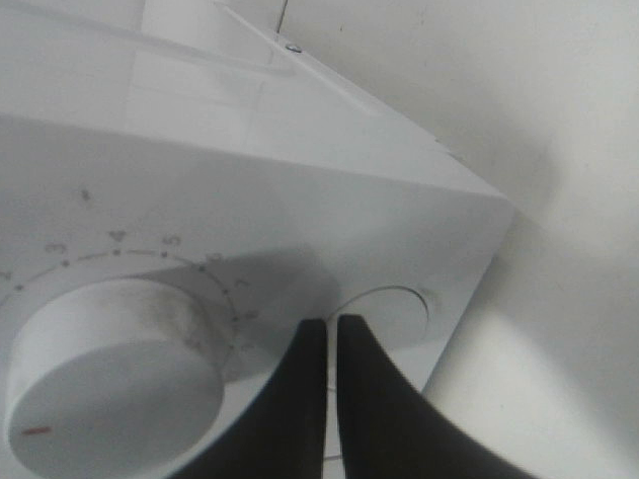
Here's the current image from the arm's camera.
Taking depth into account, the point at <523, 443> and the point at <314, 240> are 0.09 meters apart.
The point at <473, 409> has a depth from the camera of 0.16 meters.
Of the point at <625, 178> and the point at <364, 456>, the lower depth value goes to the point at <364, 456>.
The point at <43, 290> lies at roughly 0.09 meters from the camera.
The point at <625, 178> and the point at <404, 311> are 0.06 meters apart.
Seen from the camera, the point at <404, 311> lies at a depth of 0.13 meters.
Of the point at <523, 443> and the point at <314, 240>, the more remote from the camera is the point at <523, 443>.
